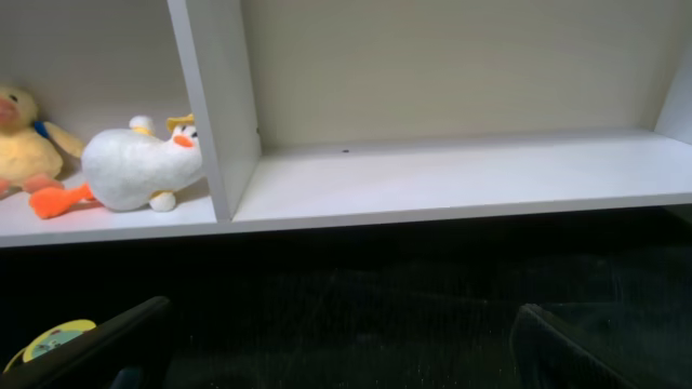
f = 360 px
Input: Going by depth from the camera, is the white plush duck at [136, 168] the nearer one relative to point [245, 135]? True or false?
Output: True.
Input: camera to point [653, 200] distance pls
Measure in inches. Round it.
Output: About 13 in from the camera.
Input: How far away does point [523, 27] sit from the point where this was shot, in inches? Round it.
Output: Point [523, 27] sits about 17 in away.
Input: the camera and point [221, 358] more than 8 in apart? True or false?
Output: True.
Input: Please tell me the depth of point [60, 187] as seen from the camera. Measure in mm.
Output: I'd estimate 370 mm.
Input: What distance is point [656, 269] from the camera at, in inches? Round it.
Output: Around 14 in.
